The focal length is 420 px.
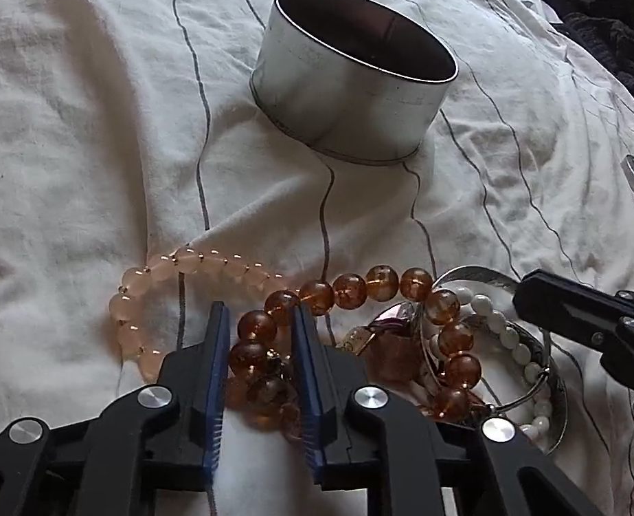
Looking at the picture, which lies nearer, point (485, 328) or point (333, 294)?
point (333, 294)

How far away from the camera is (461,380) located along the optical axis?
12.5 centimetres

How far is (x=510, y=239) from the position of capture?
213 mm

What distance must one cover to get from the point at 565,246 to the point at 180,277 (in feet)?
0.713

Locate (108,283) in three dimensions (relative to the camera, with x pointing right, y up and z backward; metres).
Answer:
(-0.058, -0.008, -0.109)

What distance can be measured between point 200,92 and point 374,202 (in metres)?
0.088

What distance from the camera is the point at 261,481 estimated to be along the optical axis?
9.3 cm

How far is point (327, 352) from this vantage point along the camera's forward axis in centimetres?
9.8

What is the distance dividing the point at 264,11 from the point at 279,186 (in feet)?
0.556

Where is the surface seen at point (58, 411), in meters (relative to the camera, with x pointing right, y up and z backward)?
(-0.060, -0.039, -0.083)

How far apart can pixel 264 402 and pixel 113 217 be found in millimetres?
72

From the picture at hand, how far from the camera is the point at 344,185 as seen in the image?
17.8 cm

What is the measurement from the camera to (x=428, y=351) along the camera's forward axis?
132 mm

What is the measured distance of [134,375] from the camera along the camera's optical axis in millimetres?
98

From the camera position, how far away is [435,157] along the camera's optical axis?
22.2 centimetres

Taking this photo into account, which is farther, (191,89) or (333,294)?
(191,89)

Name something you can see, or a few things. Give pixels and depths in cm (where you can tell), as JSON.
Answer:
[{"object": "round metal tin", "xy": [347, 93], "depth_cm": 16.8}, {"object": "amber bead bracelet", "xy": [354, 289]}, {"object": "silver bangle", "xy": [550, 368]}, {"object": "white bead bracelet", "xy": [499, 323]}, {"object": "pale pink bead bracelet", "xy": [183, 261]}]

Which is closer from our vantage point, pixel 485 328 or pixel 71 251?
pixel 71 251
